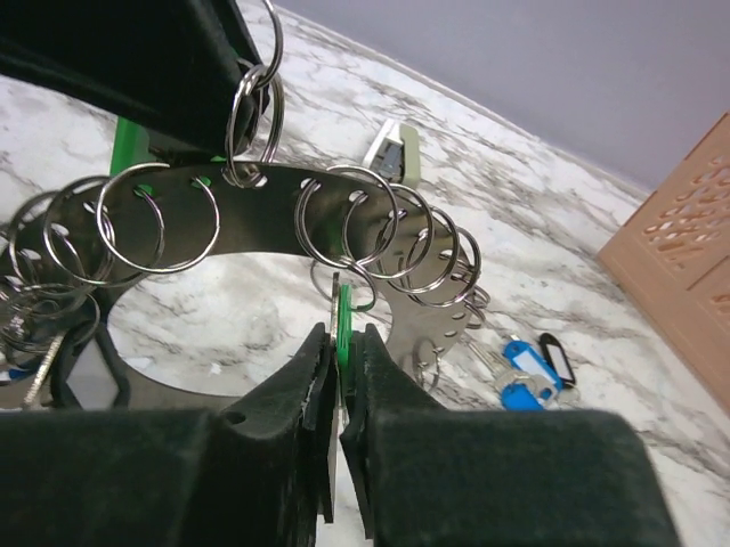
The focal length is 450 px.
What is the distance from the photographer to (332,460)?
0.116 meters

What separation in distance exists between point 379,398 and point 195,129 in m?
0.059

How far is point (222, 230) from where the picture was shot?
9.7 centimetres

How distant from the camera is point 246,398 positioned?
0.284 ft

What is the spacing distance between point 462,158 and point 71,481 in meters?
0.529

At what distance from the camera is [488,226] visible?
1.443 ft

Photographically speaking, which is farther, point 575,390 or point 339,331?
point 575,390

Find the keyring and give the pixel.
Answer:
[235,123]

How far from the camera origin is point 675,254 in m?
0.382

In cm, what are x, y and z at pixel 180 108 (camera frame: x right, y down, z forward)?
(-3.2, -2.8, 7.5)

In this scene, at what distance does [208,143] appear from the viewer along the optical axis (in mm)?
81

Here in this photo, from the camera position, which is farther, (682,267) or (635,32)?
(635,32)

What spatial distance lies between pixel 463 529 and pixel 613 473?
0.011 meters

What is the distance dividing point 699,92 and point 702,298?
320 mm

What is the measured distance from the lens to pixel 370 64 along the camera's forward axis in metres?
0.638

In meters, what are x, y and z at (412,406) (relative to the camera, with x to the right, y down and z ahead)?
(0.008, 0.023, 0.080)

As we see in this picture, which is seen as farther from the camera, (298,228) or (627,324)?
(627,324)

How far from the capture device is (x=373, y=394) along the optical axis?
0.087 meters

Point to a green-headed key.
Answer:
(343, 319)
